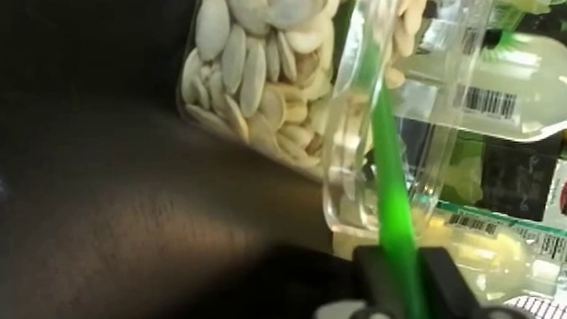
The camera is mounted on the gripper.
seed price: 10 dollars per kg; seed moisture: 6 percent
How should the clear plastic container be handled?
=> Gently, keeping it upright without squeezing.
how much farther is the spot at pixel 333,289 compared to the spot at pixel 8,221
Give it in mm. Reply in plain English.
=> Approximately 210 millimetres.
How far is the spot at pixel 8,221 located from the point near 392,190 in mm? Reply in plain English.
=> About 95 millimetres apart.
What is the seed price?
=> 10 dollars per kg
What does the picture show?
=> A blurry close-up of a long green object over a clear plastic container, with pale seeds and packaged goods with barcodes around it.
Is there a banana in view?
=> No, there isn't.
